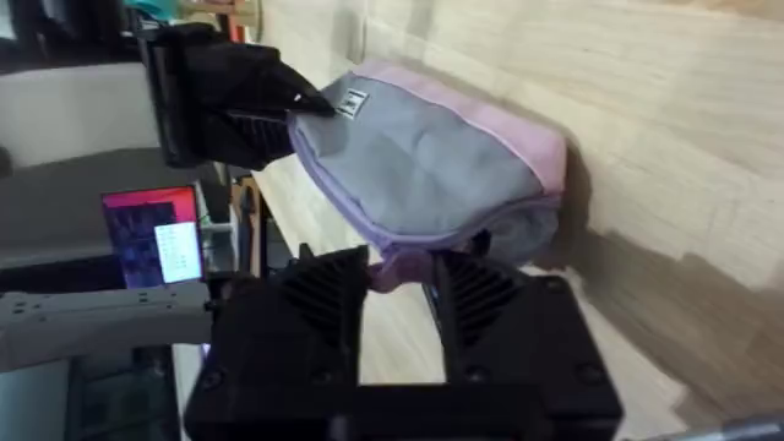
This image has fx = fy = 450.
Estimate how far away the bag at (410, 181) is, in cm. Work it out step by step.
Real span ≈ 10.2 cm
Edges: (348, 219), (520, 117)
Span in the image = √((520 − 348)² + (219 − 117)²) = 200 px
Depth = focal length × real span / span in the image = 450 × 10.2 / 200 = 22.9 cm
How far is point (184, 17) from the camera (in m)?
0.78
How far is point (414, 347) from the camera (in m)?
0.40
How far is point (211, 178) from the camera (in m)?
2.67
